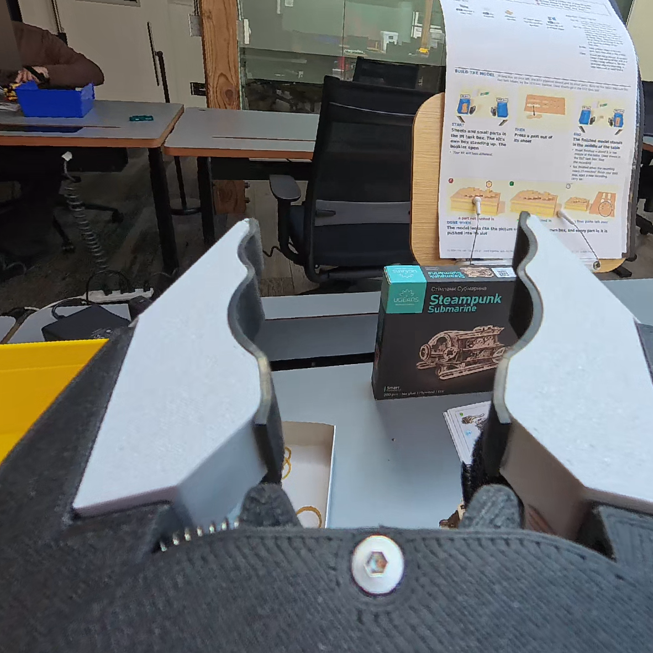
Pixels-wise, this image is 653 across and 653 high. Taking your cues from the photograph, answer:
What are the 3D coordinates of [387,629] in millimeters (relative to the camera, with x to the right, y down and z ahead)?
(7, 30, 51)

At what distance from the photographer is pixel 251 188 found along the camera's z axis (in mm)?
3315

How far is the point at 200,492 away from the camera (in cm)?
7.2

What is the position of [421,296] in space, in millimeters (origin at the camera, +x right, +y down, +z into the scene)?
(108, -37, 472)

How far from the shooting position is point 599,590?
0.050 m

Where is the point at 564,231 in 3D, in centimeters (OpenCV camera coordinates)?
(33.6, -13.6, 56.4)

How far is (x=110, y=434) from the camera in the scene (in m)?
0.078

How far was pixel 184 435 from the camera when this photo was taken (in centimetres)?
7.6

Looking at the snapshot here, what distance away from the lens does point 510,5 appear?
50.7cm

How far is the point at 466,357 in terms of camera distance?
53.4cm

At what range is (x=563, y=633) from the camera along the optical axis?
0.156 ft

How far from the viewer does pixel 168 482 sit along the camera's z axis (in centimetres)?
7.1
